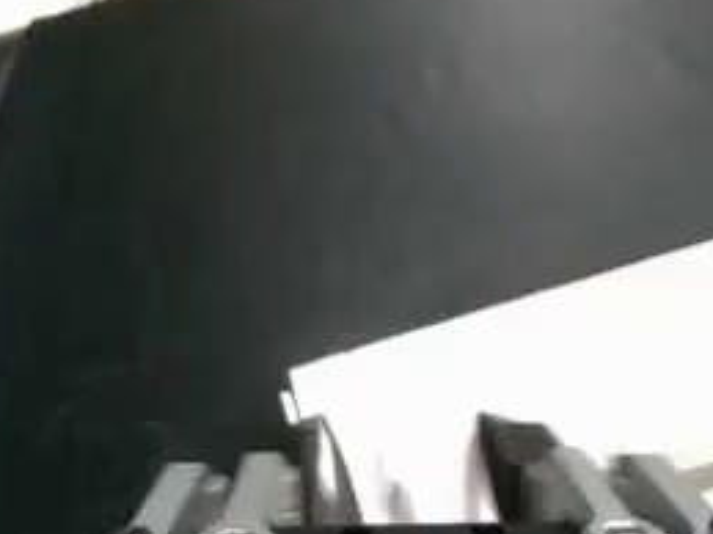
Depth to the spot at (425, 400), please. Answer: It's roughly 26.0cm from the lens.
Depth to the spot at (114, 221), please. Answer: It's roughly 41.8cm from the lens.
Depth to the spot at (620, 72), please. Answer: It's roughly 40.8cm from the lens.
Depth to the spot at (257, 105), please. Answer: It's roughly 46.4cm from the lens.
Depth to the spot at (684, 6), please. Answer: It's roughly 43.4cm from the lens.
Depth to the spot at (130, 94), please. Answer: It's roughly 50.8cm from the lens.
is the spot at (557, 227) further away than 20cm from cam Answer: yes
